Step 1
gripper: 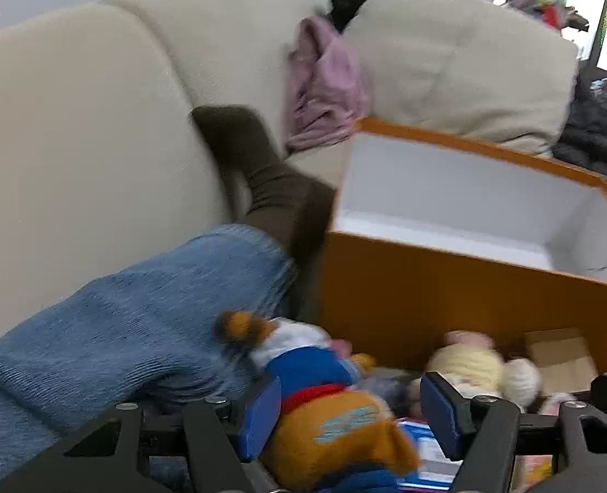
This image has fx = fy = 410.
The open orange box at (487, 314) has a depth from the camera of 25.3 cm.
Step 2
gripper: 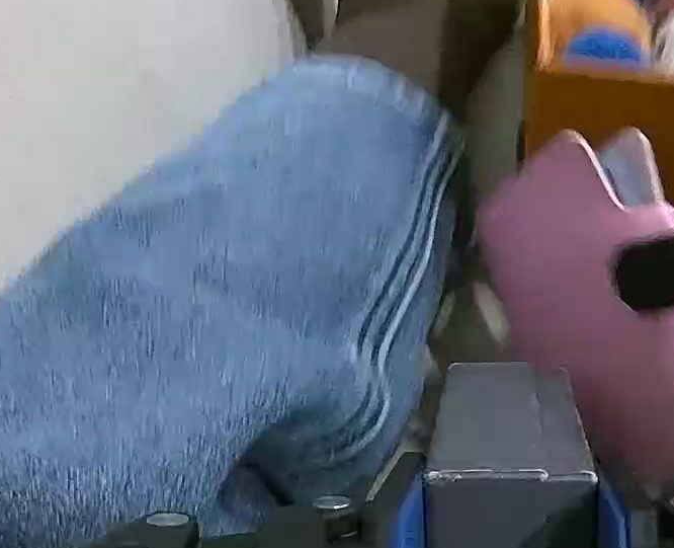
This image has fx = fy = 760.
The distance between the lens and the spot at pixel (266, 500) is 17.8 cm.
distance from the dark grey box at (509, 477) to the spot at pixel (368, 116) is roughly 17.6 cm
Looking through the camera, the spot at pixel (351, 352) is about 20.8 cm away.
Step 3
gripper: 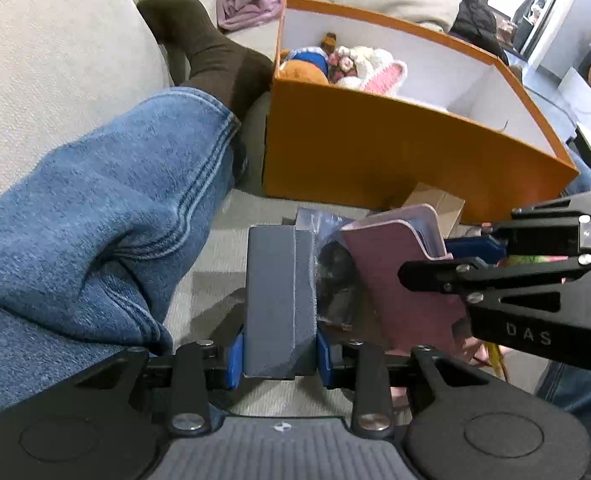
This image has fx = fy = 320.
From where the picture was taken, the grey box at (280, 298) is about 14.1 cm away.
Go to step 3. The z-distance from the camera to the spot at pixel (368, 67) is 29.3 cm.
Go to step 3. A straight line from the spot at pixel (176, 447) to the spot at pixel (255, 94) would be 37.3 cm long.
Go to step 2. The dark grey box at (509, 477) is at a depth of 11.9 cm.
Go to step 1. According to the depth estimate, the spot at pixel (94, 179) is 28.8 cm from the camera.
